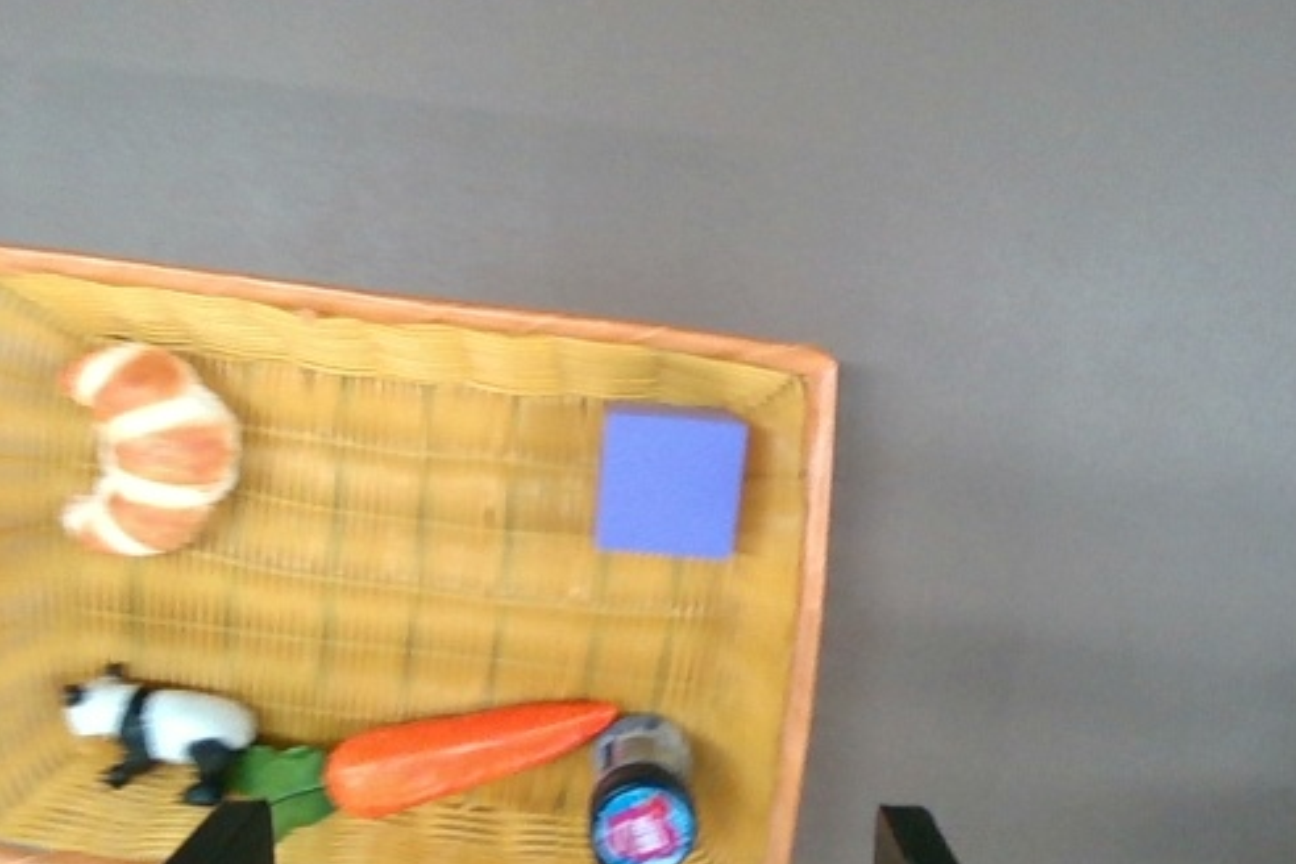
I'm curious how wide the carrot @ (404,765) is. 1.4 in
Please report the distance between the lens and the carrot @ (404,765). 19.2 in
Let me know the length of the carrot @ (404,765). 5.4 in
